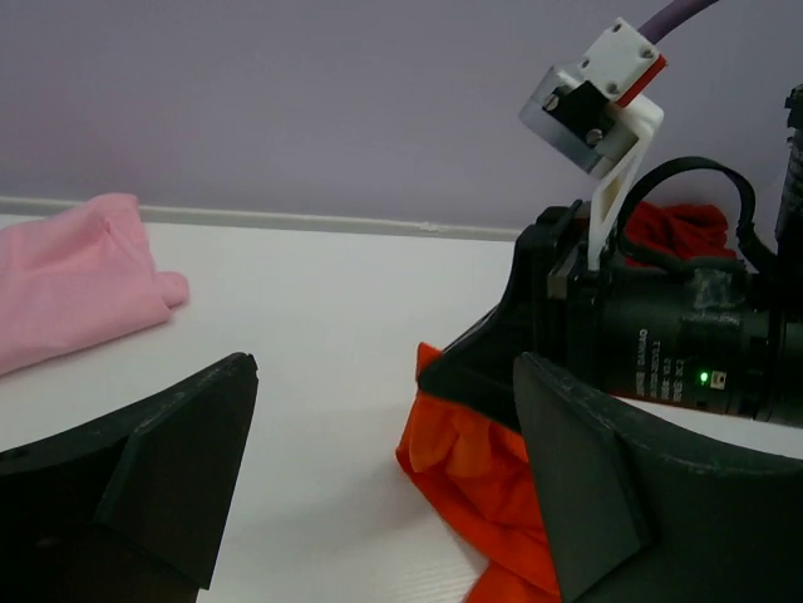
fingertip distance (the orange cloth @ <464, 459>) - 19 centimeters
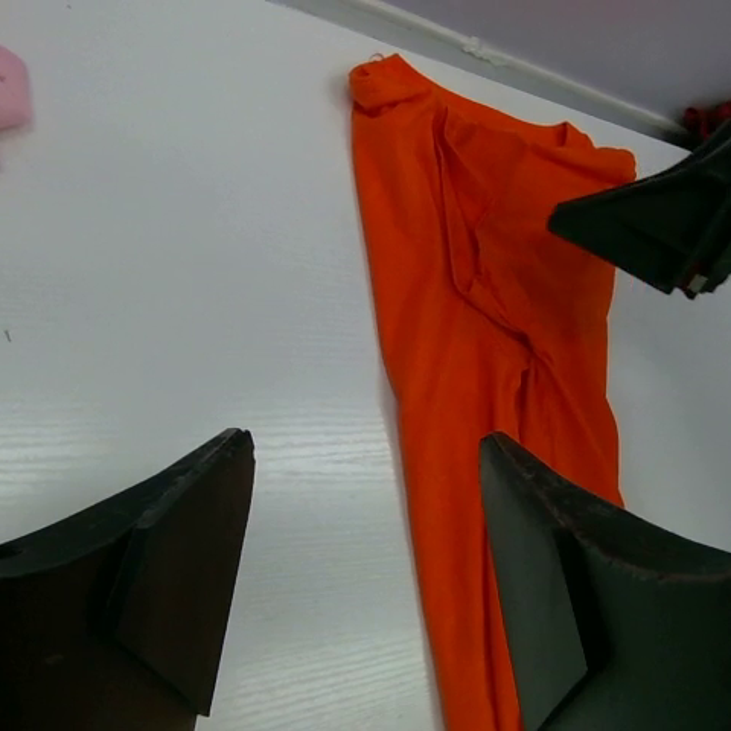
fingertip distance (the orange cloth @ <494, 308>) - 29 centimeters
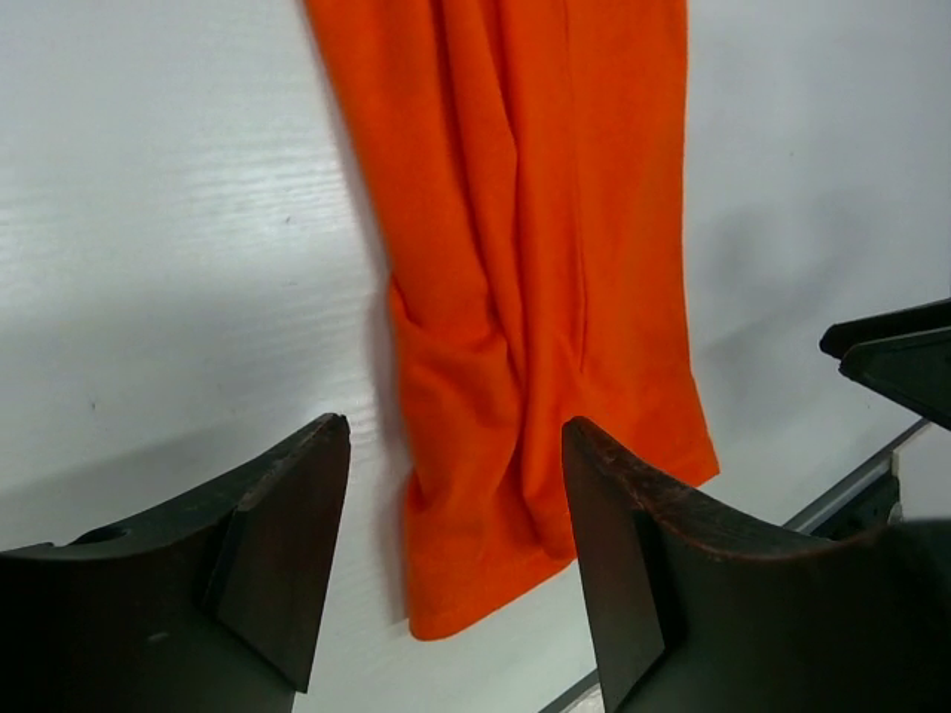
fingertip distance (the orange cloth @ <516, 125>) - 12 centimeters
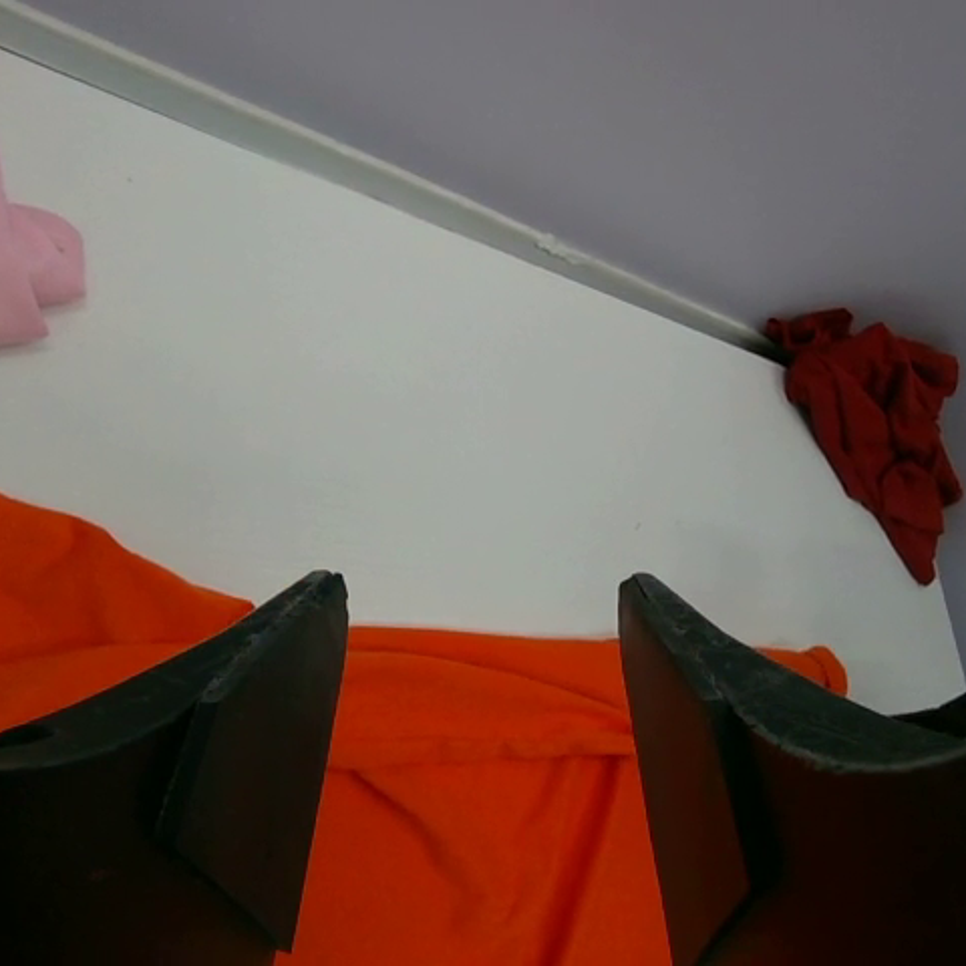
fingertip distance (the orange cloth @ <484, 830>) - 30 centimeters
